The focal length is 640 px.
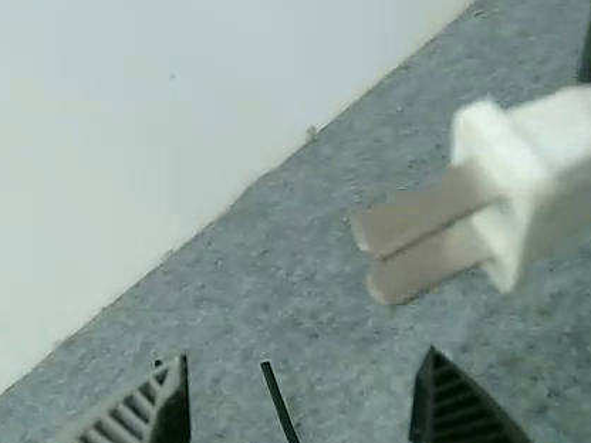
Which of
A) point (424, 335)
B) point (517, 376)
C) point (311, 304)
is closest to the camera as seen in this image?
point (517, 376)

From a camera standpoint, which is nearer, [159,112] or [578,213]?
[578,213]

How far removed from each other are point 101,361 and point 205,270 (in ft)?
0.361

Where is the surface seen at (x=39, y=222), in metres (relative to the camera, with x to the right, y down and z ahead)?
(-0.202, 0.000, 0.495)

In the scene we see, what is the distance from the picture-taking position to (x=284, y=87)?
0.621 meters

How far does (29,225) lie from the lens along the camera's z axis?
1.609 ft

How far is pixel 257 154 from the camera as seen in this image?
0.614 m

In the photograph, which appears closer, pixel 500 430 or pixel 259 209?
pixel 500 430

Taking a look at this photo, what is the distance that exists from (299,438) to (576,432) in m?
0.136

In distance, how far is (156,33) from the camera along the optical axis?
53.0 centimetres

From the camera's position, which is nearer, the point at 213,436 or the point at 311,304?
the point at 213,436

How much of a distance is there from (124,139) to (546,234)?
47.9cm

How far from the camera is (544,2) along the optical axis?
0.679 metres

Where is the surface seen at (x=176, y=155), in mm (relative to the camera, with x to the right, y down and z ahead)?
(-104, -58, 561)

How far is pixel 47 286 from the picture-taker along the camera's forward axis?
19.98 inches

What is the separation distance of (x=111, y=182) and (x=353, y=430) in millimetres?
302

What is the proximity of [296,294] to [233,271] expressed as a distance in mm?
76

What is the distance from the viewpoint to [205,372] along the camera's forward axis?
41.7 centimetres

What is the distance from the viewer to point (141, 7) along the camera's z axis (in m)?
0.517

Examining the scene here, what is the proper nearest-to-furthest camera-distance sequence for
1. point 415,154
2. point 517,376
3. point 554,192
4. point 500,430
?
point 554,192, point 500,430, point 517,376, point 415,154

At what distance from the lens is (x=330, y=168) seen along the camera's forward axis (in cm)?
57.9

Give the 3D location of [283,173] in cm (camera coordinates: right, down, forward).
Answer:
(-1.2, -4.5, 60.9)

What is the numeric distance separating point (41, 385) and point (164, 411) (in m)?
0.428
